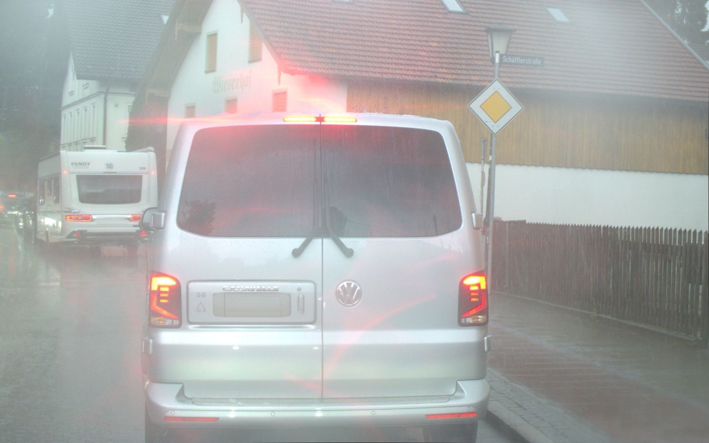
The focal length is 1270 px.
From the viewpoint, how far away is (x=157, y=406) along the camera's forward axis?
6.16 metres

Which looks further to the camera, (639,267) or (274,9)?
(274,9)

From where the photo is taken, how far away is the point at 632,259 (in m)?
13.7

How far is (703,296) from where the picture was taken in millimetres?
11896

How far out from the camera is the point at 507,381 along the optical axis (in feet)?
20.7

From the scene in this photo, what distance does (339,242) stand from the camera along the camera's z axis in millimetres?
6338

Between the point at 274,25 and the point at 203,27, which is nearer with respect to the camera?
the point at 274,25

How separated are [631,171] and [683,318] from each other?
1050 inches

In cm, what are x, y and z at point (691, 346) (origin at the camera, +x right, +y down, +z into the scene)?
(324, 123, 1208)

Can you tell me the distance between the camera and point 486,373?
631 cm

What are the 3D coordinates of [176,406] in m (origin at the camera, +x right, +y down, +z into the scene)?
(-0.85, 0.91, 6.15)

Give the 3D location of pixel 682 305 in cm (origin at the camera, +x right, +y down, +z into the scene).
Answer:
(323, 86, 1237)

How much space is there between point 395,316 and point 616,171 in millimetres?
32689

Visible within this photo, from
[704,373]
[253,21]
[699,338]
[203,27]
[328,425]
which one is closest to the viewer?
[328,425]

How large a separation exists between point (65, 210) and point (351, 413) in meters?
24.2

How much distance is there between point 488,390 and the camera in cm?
628

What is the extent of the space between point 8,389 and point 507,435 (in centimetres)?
512

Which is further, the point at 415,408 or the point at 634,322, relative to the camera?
the point at 634,322

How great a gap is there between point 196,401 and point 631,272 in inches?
333

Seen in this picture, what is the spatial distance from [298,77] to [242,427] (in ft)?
99.7

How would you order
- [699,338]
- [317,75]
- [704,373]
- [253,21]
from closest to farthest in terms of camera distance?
[704,373]
[699,338]
[317,75]
[253,21]

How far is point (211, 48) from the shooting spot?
141 feet

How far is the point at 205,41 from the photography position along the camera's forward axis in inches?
1712
